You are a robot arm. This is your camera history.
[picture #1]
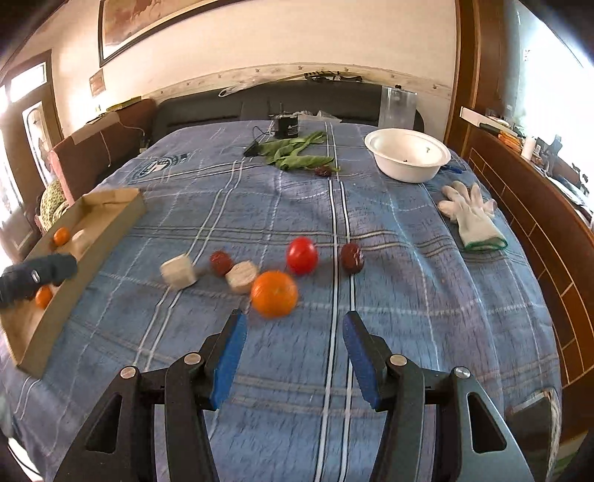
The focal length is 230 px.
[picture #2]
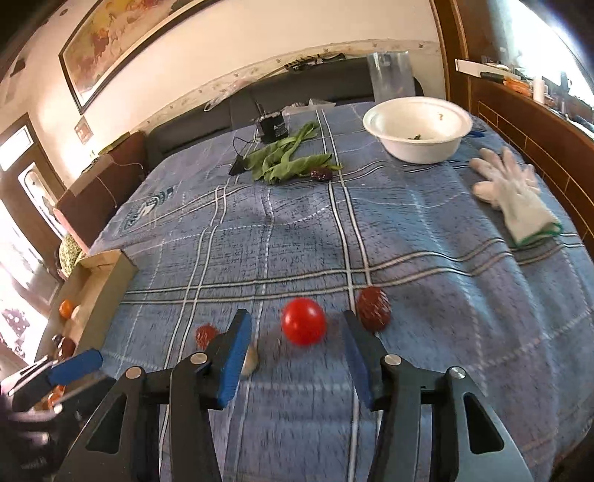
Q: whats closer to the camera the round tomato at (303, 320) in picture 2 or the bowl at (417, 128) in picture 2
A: the round tomato
